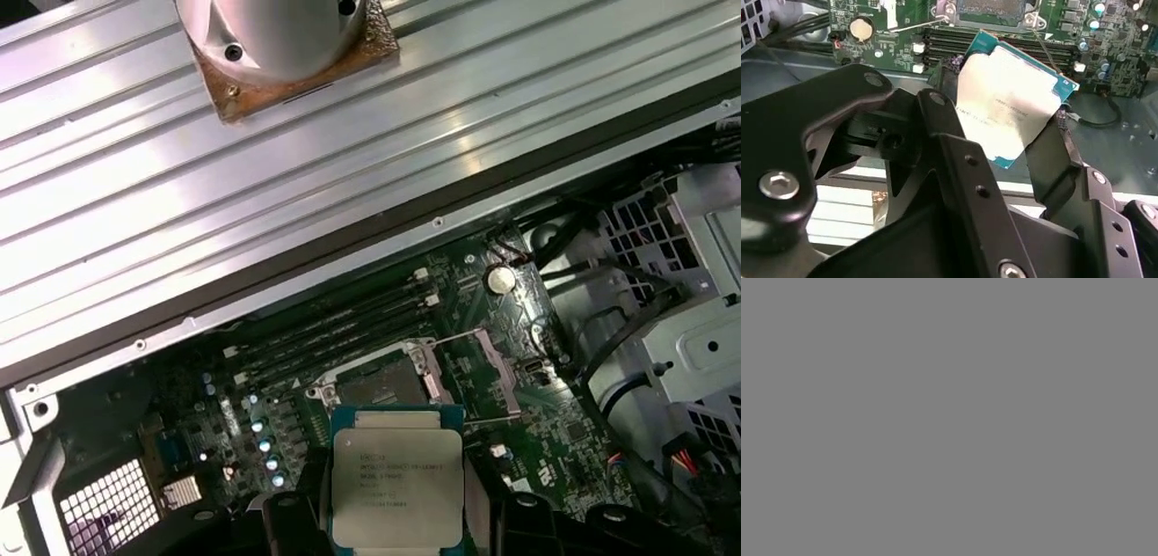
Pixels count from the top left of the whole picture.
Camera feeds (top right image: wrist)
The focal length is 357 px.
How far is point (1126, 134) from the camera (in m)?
0.304
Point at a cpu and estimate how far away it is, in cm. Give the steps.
Location: (1012, 96)
Edges: (957, 76), (1043, 127)
Span in pixels = √((1043 - 957)² + (127 - 76)²) = 100 px
True span ≈ 4.2 cm
Depth = focal length · true span / span in pixels = 357 · 4.2 / 100 = 15.0 cm
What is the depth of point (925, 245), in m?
0.070
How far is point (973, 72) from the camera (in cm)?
14.3
